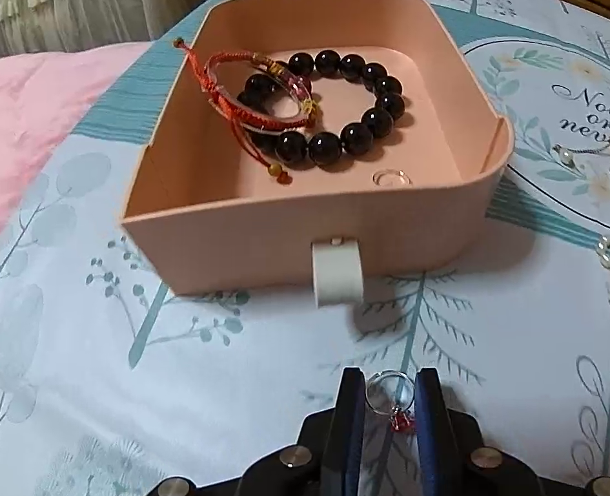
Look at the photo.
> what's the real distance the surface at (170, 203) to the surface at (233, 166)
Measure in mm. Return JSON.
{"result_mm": 47}
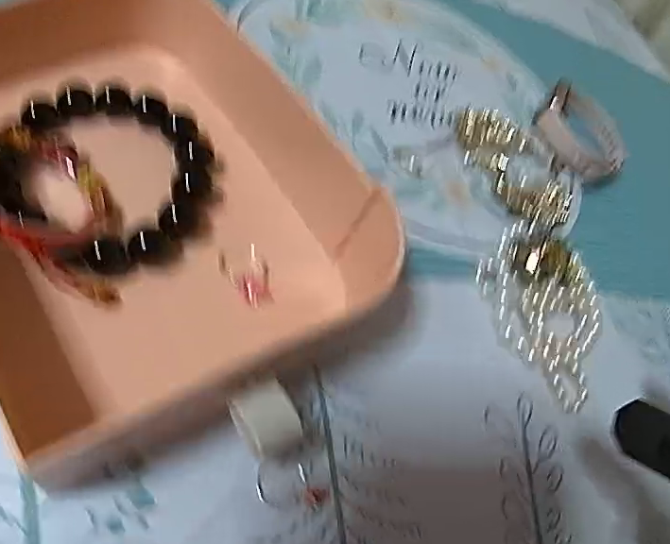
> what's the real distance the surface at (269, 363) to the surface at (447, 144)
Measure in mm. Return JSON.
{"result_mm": 175}
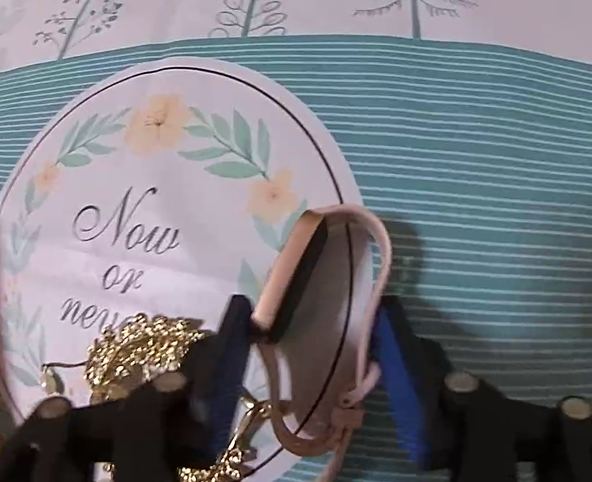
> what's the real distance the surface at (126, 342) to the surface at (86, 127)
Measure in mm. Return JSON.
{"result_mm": 110}
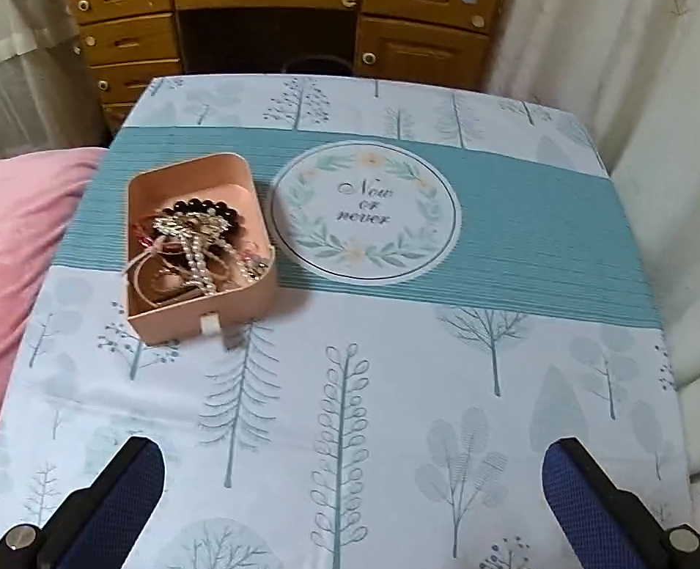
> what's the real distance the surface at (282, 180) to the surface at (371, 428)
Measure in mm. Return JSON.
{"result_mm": 285}
